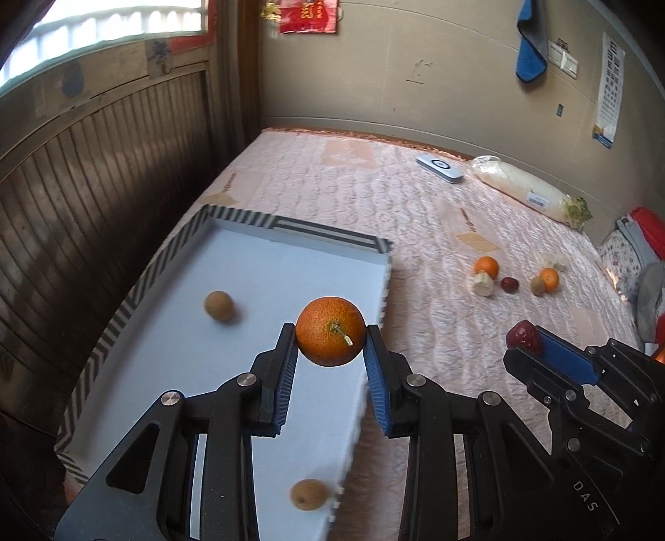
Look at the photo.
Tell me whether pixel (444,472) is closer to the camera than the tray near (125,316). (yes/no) yes
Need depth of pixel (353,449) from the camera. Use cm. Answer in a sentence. In this image, the depth of pixel (353,449) is roughly 13.1 cm.
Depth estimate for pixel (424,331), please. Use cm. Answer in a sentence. The distance from the camera to pixel (424,331) is 22.8 cm.
